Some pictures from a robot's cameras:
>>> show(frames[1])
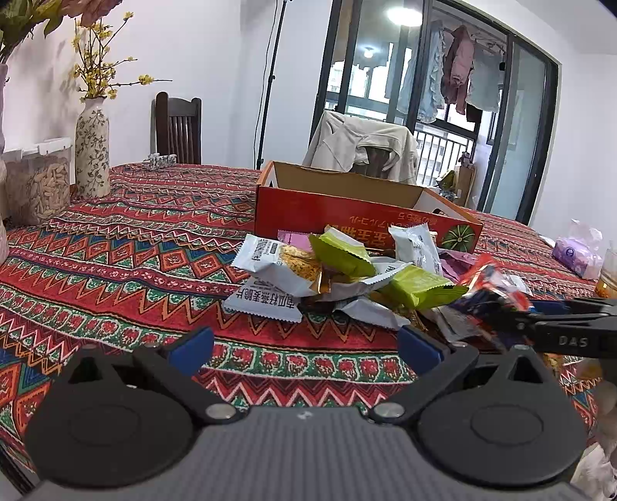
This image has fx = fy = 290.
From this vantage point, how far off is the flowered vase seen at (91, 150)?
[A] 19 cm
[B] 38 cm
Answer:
B
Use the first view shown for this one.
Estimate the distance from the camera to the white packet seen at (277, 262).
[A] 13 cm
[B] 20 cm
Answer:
B
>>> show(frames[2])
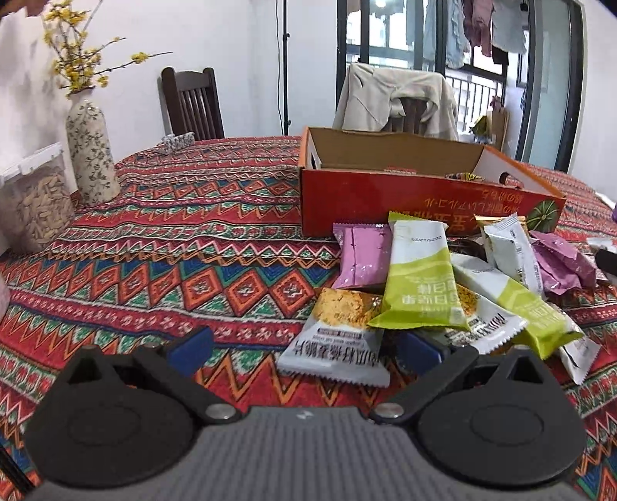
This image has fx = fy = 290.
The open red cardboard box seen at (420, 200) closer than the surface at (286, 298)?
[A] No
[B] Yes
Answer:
A
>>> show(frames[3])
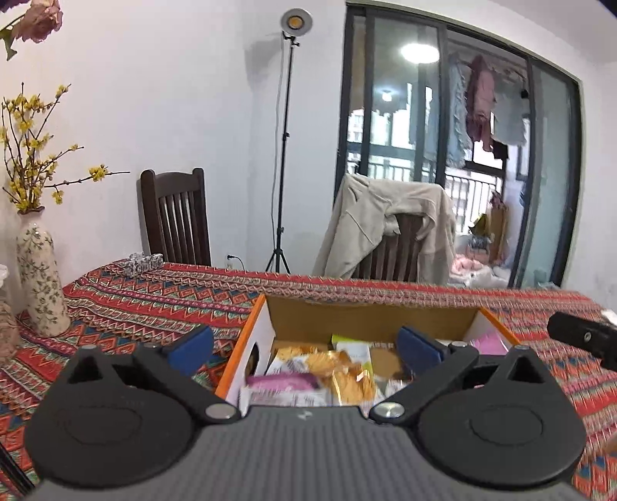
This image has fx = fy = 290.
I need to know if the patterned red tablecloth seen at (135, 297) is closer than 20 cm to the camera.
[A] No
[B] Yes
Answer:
A
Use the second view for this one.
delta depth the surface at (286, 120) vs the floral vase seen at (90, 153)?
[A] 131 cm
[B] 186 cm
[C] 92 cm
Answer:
A
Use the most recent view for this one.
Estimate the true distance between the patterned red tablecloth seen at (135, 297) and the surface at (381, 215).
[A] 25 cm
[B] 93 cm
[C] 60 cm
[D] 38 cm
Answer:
B
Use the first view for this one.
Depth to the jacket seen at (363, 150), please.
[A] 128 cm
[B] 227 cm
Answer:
A
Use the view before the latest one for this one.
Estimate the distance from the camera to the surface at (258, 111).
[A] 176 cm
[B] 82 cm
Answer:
A
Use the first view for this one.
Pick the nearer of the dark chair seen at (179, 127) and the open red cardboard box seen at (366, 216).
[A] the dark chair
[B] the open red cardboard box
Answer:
B
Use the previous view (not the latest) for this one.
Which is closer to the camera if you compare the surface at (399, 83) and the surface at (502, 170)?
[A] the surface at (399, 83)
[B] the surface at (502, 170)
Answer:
B
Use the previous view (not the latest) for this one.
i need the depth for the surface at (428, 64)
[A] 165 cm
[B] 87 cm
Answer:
A
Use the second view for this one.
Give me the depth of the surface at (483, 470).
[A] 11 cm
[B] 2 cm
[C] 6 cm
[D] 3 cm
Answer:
D
